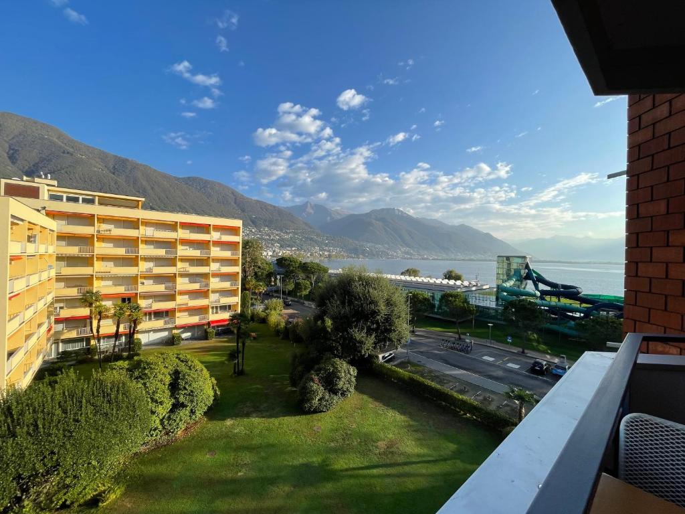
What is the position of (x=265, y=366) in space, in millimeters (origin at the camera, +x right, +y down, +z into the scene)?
(-5157, 7363, 19391)

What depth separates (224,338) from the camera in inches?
1035

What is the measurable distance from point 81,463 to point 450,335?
27739mm

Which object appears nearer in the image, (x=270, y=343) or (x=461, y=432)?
(x=461, y=432)

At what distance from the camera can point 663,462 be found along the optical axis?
5.24 feet

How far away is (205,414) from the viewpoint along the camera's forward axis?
1315 cm

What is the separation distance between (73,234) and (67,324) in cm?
647

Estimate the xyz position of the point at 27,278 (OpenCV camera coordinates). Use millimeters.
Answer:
(-14519, 1001, 13258)

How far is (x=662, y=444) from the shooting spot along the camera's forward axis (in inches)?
63.7

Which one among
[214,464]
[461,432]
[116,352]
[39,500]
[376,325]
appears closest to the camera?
[39,500]

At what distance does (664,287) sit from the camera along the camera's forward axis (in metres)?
3.26

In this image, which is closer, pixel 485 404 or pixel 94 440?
pixel 94 440

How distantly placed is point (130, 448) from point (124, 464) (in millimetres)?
1367

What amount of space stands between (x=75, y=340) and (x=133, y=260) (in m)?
6.93

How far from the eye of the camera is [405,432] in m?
12.2

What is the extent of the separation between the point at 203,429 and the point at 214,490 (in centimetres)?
361

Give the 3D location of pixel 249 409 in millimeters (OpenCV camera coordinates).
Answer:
(-4400, 7260, 13680)

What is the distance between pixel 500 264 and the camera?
42812mm

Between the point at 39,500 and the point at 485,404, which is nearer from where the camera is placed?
the point at 39,500

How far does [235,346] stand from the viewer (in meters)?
23.9

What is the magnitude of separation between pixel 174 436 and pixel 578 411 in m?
14.1

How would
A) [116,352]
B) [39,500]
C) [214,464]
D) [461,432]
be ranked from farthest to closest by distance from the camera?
1. [116,352]
2. [461,432]
3. [214,464]
4. [39,500]

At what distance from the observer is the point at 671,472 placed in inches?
61.6
